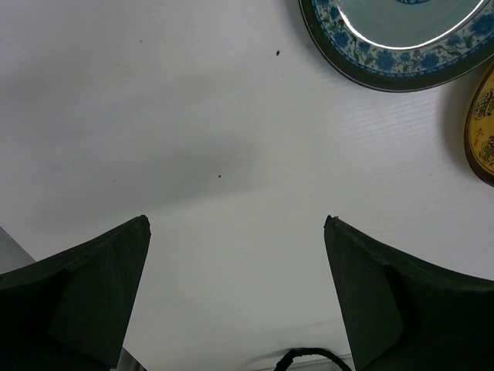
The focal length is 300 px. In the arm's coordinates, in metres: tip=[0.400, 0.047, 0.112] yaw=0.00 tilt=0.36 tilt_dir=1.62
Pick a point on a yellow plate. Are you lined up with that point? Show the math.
Yellow plate: pixel (479, 127)
Where the gripper would land: (242, 145)
Gap right in the picture ≈ 0.180 m
Gap up in the picture ≈ 0.015 m
Picture right, in the arm's axes = (cos(yaw), sin(yaw)) = (cos(0.00), sin(0.00)) = (1.000, 0.000)
Picture up, in the arm's axes = (-sin(yaw), cos(yaw)) = (0.000, 1.000)
Move = gap right * picture right + gap up * picture up = 0.180 * (1.000, 0.000) + 0.015 * (0.000, 1.000) = (0.180, 0.015) m
New position = tip + move = (0.400, 0.047) + (0.180, 0.015) = (0.580, 0.062) m
Distance to move = sqrt(0.180^2 + 0.015^2) = 0.181 m
Lined up (within 0.02 m)? 0.181 >= 0.02, so no
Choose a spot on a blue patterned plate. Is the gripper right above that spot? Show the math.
Blue patterned plate: pixel (391, 45)
Where the gripper would land: (242, 145)
Gap right in the picture ≈ 0.099 m
Gap up in the picture ≈ 0.072 m
Picture right, in the arm's axes = (cos(yaw), sin(yaw)) = (cos(0.00), sin(0.00)) = (1.000, 0.000)
Picture up, in the arm's axes = (-sin(yaw), cos(yaw)) = (0.000, 1.000)
Move = gap right * picture right + gap up * picture up = 0.099 * (1.000, 0.000) + 0.072 * (0.000, 1.000) = (0.099, 0.072) m
New position = tip + move = (0.400, 0.047) + (0.099, 0.072) = (0.499, 0.119) m
Distance to move = sqrt(0.099^2 + 0.072^2) = 0.122 m
Lined up (within 0.02 m)? 0.122 >= 0.02, so no
